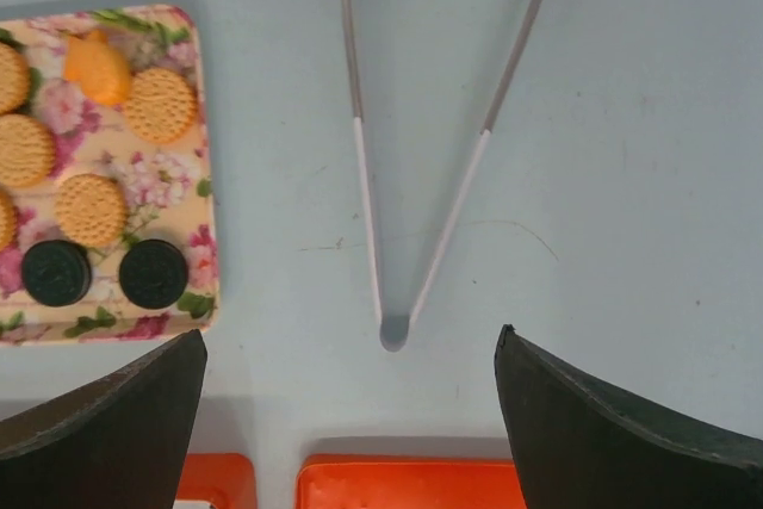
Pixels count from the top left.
to line up with the gripper, the floral tray seen at [161, 173] should go in the frame to the right.
The gripper is, relative to the orange cookie seen at [91, 209] in this image, on the right.
In image coordinates, the black cookie seen at [154, 267] lies on the following side of the gripper: left.
the on-screen vertical direction for getting the black cookie seen at [154, 267] to the floral tray seen at [161, 173] is up
